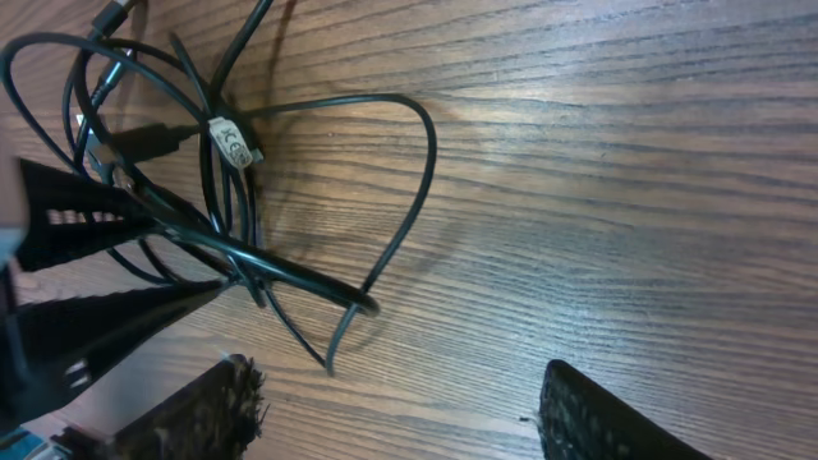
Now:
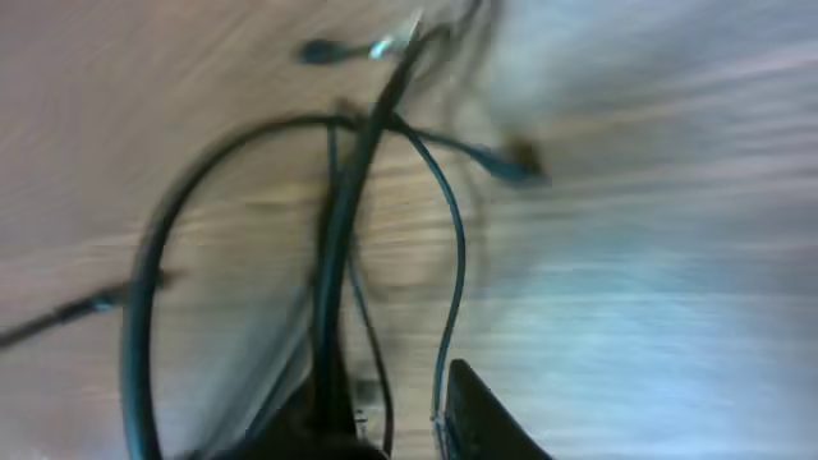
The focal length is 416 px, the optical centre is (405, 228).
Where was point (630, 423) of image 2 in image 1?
[433, 397]
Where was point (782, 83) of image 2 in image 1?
[591, 125]
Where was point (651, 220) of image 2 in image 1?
[475, 221]
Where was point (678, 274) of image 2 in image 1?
[488, 274]
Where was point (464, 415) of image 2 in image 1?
on the gripper
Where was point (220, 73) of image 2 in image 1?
out of view
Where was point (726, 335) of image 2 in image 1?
[516, 337]
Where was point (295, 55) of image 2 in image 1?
out of view
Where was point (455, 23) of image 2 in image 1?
out of view
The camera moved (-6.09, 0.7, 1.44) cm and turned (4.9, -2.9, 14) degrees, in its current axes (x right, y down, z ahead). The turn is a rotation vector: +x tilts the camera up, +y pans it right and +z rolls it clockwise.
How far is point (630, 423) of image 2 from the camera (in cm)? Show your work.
Same point in image 1: (433, 397)
Lens distortion: small
Corrected for the turn = (433, 397) rotated by (-4.9, 2.9, -14) degrees = (502, 426)
Disparity in x = 502 - 630 = -128 px
Pixels from centre = 502 - 405 = 97 px
Depth = (focal length * move right - pixels from centre * move ahead) / disparity = (416 * (-6.09) - 97 * 1.44) / (-128) = (-2533.44 - 139.68) / (-128) = -2673.12 / (-128) = 20.9 cm
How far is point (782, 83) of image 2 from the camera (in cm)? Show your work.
Same point in image 1: (591, 125)
Lens distortion: small
Corrected for the turn = (591, 125) rotated by (-4.9, 2.9, -14) degrees = (586, 116)
Disparity in x = 586 - 782 = -196 px
Pixels from centre = 586 - 405 = 181 px
Depth = (focal length * move right - pixels from centre * move ahead) / disparity = (416 * (-6.09) - 181 * 1.44) / (-196) = (-2533.44 - 260.64) / (-196) = -2794.08 / (-196) = 14.3 cm
